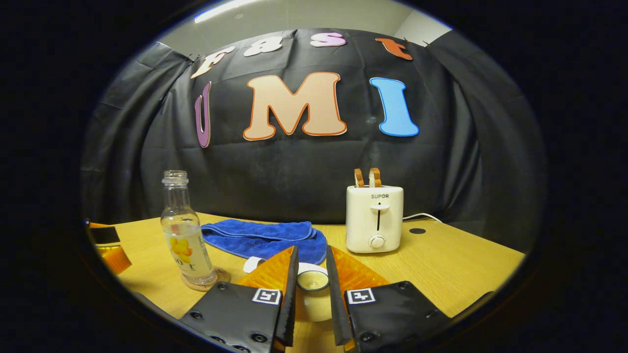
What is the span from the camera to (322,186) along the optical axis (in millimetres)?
557

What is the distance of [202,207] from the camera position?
617mm

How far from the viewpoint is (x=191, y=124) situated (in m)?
0.545

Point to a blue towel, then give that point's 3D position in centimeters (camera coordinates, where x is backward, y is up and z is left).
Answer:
(262,238), at (-37.9, -17.5, 13.9)

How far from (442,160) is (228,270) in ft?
2.560

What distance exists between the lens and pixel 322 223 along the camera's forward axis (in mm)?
593

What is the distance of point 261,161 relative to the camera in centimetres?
55.8

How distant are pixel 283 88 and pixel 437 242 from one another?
78.1 centimetres

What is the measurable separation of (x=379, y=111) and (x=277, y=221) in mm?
638

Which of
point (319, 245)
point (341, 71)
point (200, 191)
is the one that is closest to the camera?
point (319, 245)

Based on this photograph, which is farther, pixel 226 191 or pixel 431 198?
pixel 226 191

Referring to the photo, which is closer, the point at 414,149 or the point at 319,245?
the point at 319,245

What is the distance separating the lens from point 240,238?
367mm

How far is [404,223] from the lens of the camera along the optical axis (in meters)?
0.509

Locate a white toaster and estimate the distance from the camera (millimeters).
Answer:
(375, 217), 308 millimeters

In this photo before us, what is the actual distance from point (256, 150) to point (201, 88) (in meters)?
0.575

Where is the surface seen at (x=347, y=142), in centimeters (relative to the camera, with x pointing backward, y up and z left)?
(-53.0, 14.9, -11.6)

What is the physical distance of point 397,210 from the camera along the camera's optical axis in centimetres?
30.0

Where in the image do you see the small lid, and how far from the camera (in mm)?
[313, 279], 101 mm

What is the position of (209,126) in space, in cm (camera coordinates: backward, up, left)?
(-45.9, 22.9, 39.1)
